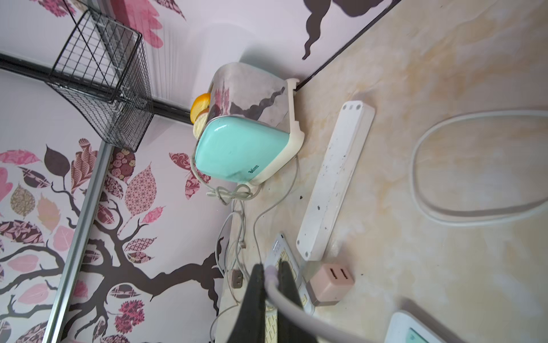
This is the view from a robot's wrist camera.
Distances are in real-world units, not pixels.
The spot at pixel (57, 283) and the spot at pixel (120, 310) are 18.4 cm apart.
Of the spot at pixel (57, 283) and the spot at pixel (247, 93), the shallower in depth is the spot at pixel (247, 93).
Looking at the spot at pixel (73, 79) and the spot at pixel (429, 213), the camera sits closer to the spot at pixel (429, 213).
